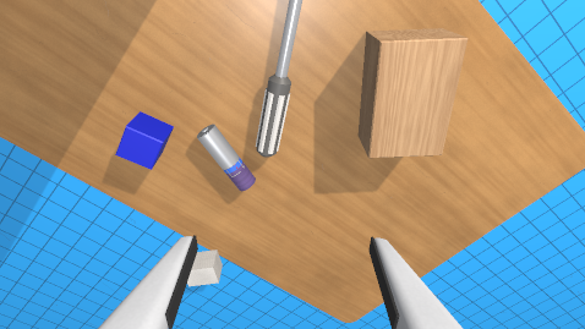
**Question:** gripper-frame offset to the block at column 409, row 91? Roughly is fine.
**Answer:** Right by 7 cm, up by 2 cm and forward by 9 cm.

**Question:** Report fingertip-to-battery range. Roughly is fine.
**Answer:** 12 cm.

**Question:** In the gripper's own coordinates, how far up or down is the block at column 206, row 268 from its approach axis? Roughly is fine.
**Answer:** Down by 13 cm.

